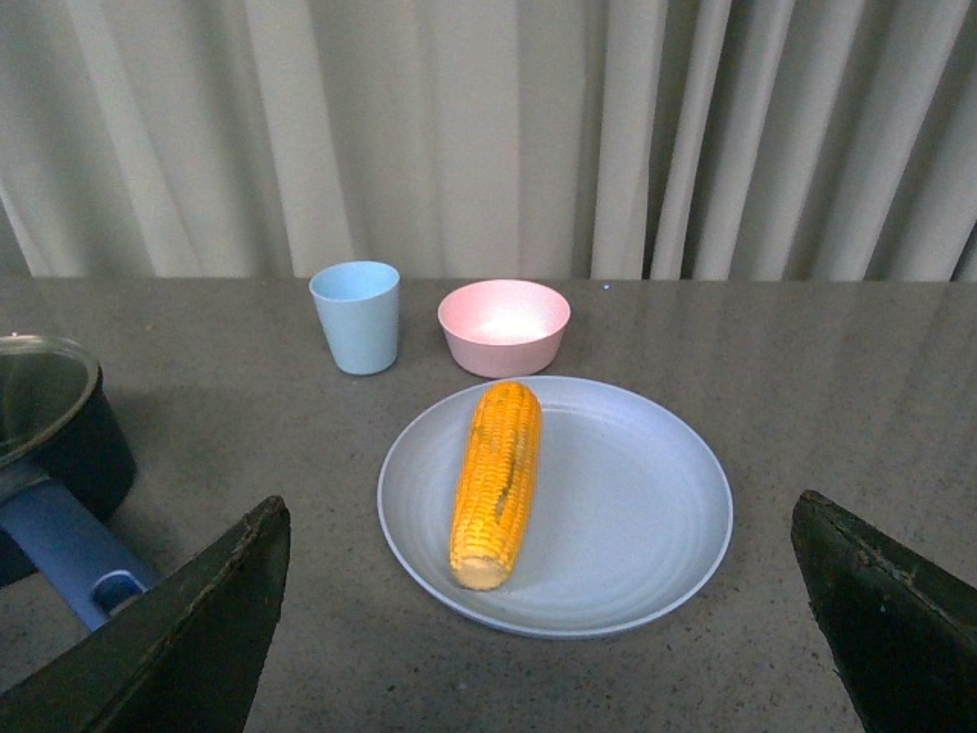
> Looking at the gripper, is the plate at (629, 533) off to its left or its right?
Right
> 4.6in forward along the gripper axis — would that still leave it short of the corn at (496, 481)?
Yes
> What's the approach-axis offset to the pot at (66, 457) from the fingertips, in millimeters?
217mm
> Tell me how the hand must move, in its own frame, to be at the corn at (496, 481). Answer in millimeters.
4mm to the left, then 170mm down, then 209mm forward
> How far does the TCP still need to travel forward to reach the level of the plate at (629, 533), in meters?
0.210m
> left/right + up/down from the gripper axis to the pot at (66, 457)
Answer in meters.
0.268m to the left, then 0.160m down
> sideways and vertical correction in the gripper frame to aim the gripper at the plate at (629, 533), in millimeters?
81mm to the right, then 214mm down
